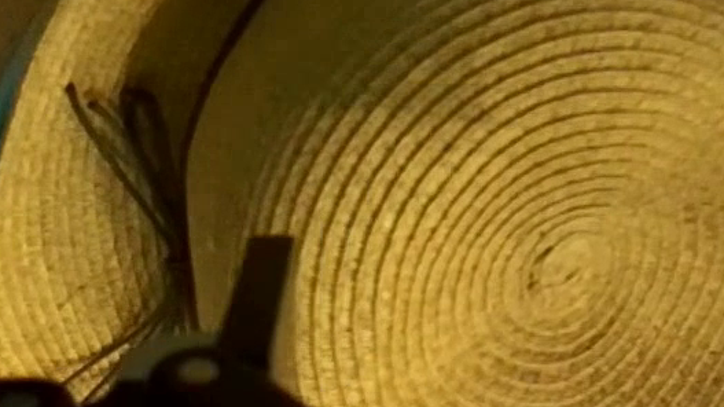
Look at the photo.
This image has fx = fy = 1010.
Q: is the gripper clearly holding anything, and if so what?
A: nothing that can be clearly seen
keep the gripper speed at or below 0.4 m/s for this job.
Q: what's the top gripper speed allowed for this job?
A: 0.4 m/s
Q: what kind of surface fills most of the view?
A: woven, straw-like material with spiral rings
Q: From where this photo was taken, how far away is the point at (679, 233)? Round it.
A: The depth is 25 centimetres.
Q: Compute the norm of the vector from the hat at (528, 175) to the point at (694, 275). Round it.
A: Roughly 6 centimetres.
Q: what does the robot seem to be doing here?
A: reaching toward a straw hat
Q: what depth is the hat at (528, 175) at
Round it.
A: Estimated at 23 centimetres.
